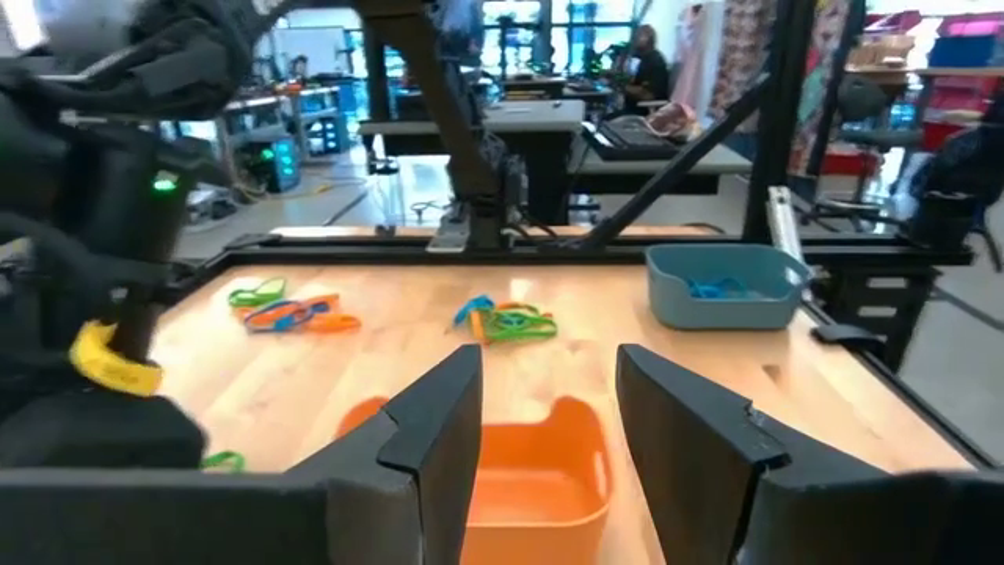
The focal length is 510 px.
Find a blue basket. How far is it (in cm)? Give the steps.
Position in the image: (758, 306)
Edge pixels: (648, 286), (805, 286)
Span in the image = 805 - 648 = 157 px
Actual span ≈ 14.9 cm
Distance from the camera = focal length * actual span / span in the image = 510 * 14.9 / 157 = 48.4 cm
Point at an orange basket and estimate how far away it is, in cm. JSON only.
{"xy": [542, 481], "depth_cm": 32.8}
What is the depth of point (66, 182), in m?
0.215
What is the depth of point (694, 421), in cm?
7.2
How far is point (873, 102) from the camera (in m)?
3.387
